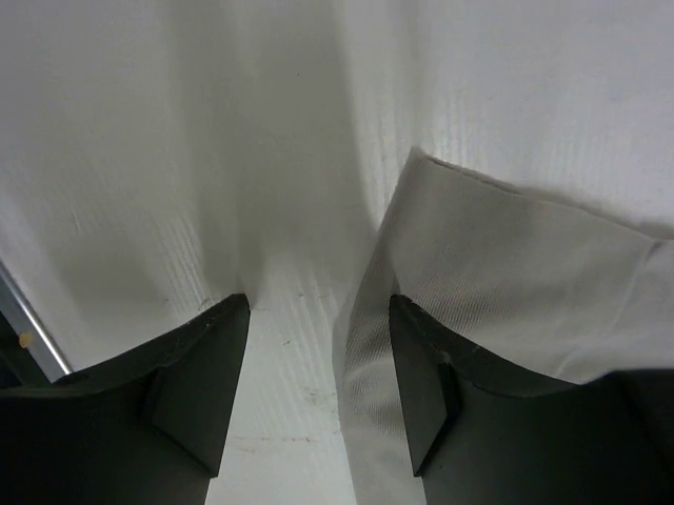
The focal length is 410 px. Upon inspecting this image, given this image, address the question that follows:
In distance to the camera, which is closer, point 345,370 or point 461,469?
point 461,469

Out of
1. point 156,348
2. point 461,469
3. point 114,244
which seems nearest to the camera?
point 461,469

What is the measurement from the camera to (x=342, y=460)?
0.644 feet

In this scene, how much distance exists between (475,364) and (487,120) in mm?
81

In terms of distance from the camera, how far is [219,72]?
0.116m

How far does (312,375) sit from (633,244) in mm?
134

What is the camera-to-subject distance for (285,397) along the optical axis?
0.174 m

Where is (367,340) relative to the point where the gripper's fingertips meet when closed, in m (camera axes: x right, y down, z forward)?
(0.017, 0.016, 0.014)

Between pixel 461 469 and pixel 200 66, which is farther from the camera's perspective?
pixel 200 66

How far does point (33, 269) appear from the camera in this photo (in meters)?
0.138

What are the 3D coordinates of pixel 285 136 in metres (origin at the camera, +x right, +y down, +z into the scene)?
(-0.016, -0.037, 0.126)

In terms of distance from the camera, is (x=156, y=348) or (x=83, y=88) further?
(x=83, y=88)

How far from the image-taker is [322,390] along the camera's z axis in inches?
6.88

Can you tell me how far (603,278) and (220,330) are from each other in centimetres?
14.5

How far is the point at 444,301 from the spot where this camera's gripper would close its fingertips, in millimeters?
47

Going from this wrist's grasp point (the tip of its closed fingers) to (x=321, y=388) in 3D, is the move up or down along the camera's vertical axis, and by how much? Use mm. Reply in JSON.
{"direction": "down", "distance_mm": 39}

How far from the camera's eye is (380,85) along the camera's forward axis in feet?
0.397

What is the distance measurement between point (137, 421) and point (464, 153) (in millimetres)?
116

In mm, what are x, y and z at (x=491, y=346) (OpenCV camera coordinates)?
(63, 37, 171)

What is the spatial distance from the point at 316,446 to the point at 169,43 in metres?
0.170

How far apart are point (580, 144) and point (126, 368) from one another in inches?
5.73

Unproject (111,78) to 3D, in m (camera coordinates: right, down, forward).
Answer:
(-0.064, -0.050, 0.114)

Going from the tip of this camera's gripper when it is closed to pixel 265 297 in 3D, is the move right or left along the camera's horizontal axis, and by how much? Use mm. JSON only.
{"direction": "left", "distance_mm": 21}

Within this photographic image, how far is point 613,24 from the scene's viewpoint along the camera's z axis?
0.390ft

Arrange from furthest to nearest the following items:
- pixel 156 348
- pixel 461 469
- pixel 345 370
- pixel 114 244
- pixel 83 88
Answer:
pixel 345 370 → pixel 114 244 → pixel 83 88 → pixel 156 348 → pixel 461 469

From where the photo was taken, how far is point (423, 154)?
0.132 meters

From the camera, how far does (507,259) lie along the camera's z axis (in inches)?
5.99
